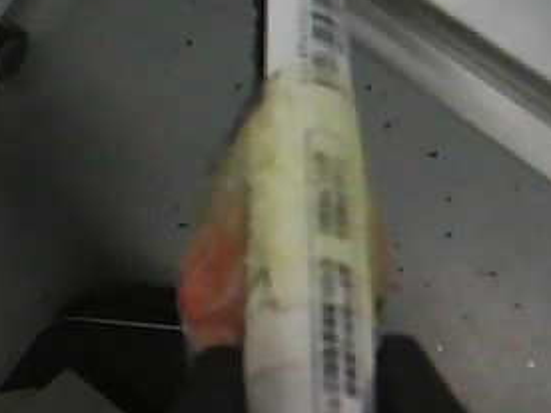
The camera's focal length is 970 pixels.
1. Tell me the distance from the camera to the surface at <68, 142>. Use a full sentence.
Relative to the camera, the surface at <68, 142> sits at a depth of 1.10 m.
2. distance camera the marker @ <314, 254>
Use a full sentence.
Looking through the camera, the marker @ <314, 254> is about 0.11 m away.
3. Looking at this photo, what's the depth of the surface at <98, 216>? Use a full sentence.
The range from the camera to the surface at <98, 216> is 1.09 m.
